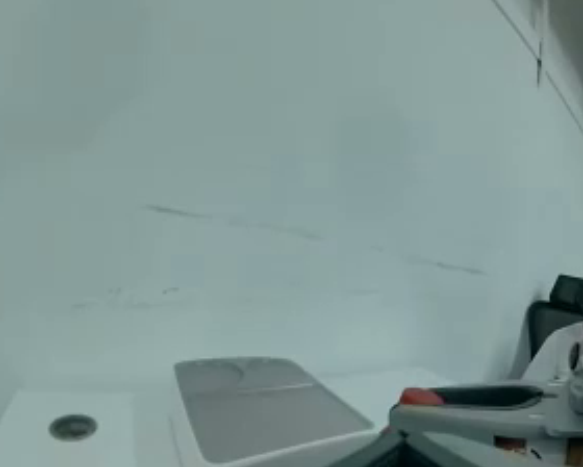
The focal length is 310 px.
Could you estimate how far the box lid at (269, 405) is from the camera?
14.4 in

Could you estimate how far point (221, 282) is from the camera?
23.6 in

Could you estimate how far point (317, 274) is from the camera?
26.7 in

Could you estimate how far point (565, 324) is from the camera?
38.1 in

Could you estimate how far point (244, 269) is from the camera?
24.2 in

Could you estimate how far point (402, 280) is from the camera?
30.8 in

